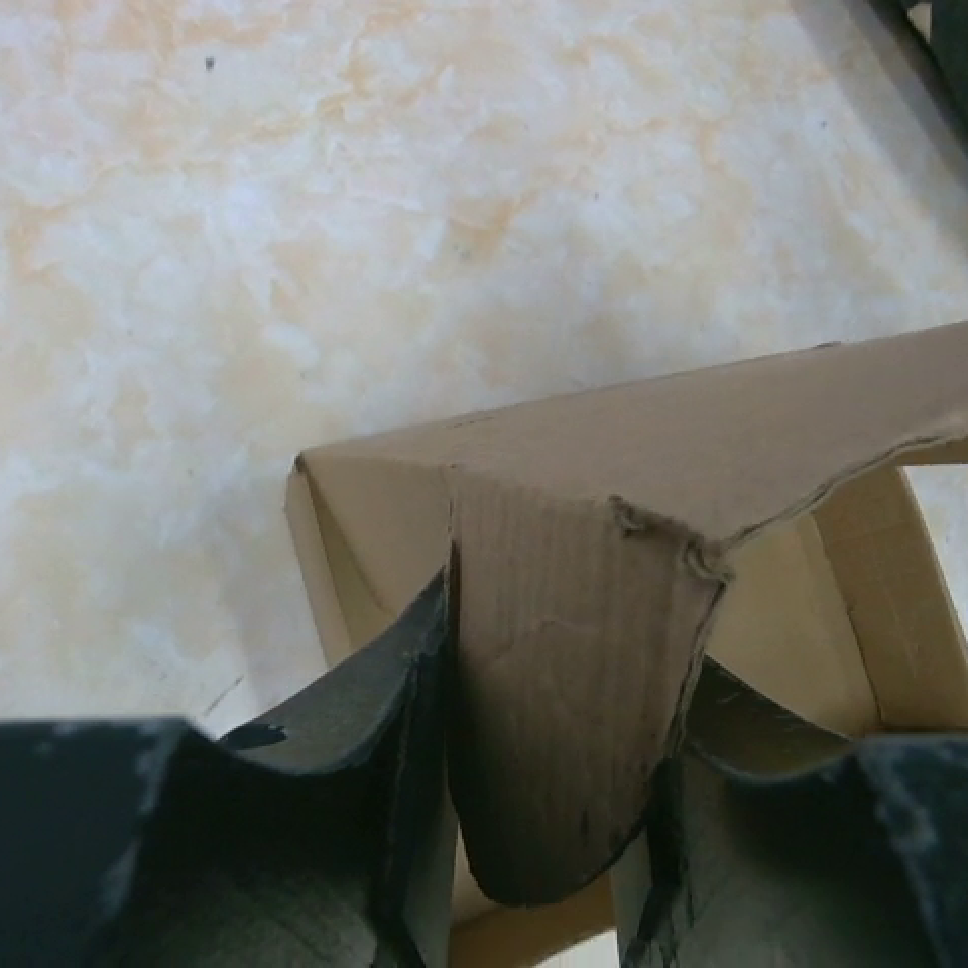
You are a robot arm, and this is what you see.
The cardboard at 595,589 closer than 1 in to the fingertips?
no
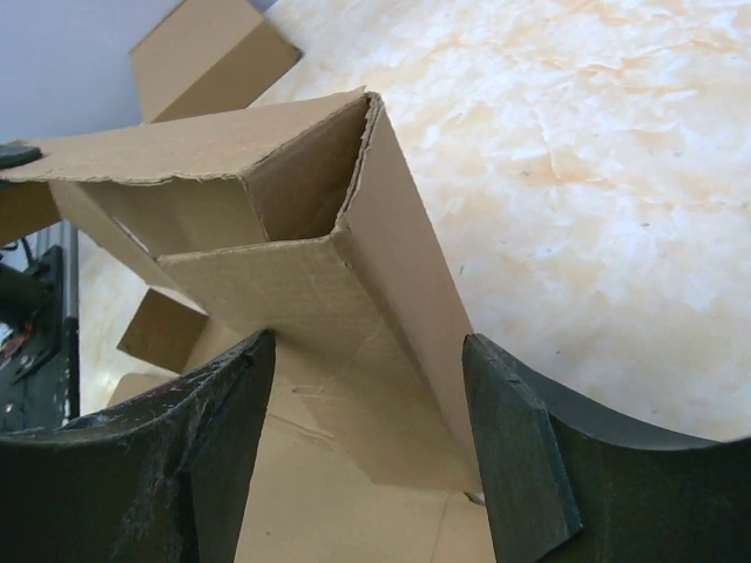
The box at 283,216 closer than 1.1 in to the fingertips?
no
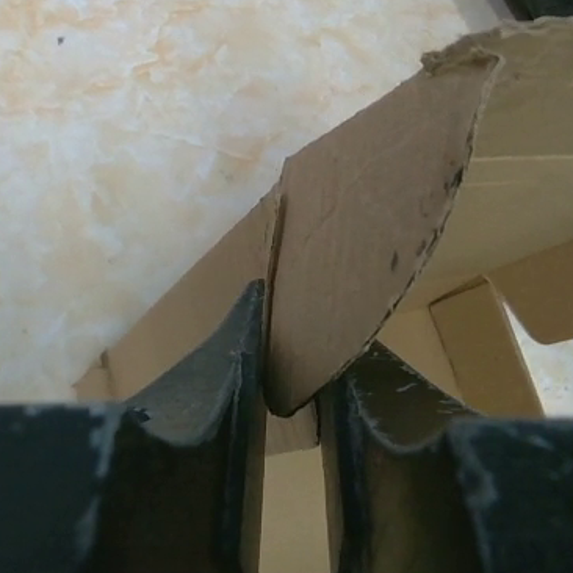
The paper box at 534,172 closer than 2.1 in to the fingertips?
no
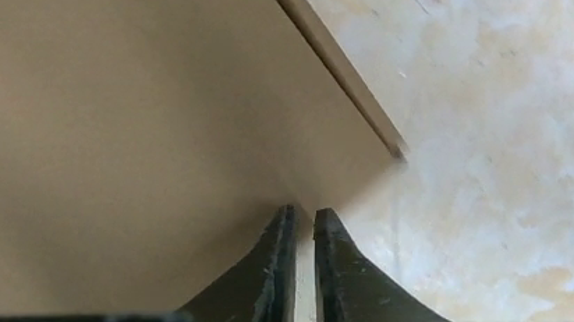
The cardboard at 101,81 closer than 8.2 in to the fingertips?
yes
